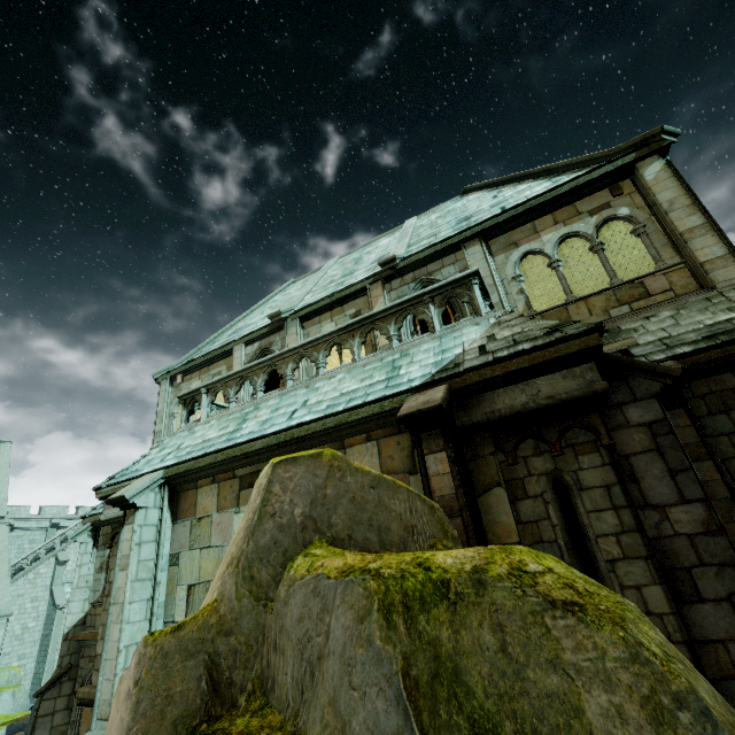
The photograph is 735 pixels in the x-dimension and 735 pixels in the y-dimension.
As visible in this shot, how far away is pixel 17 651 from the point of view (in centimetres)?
2703

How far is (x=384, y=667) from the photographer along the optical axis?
2021 mm

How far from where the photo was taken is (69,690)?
11.1m

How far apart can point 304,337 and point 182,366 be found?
248 inches

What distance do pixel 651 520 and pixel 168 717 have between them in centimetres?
558

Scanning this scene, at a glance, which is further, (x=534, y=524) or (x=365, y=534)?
(x=534, y=524)

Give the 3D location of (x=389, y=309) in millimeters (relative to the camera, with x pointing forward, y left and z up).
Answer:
(8359, -509, 1319)

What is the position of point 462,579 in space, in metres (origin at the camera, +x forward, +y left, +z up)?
(2.32, -0.60, -1.34)

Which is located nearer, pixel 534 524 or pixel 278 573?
pixel 278 573

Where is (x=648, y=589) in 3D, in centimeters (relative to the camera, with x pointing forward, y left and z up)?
(425, -325, -257)

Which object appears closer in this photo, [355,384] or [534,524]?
[534,524]

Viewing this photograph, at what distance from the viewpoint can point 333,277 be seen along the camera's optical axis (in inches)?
601

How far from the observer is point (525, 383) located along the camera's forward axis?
5441 mm

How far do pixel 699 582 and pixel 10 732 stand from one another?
32.9 m

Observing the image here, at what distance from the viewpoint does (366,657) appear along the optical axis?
213 cm

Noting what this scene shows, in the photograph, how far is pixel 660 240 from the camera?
8289 millimetres

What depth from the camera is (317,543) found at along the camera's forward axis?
147 inches

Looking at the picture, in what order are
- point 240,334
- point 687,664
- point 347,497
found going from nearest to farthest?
1. point 687,664
2. point 347,497
3. point 240,334

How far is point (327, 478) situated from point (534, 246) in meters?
8.64

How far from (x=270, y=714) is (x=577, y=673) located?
2.26 metres

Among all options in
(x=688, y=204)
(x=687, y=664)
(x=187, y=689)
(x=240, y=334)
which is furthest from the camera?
(x=240, y=334)

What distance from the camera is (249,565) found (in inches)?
143

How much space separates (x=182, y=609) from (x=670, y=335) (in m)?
10.9
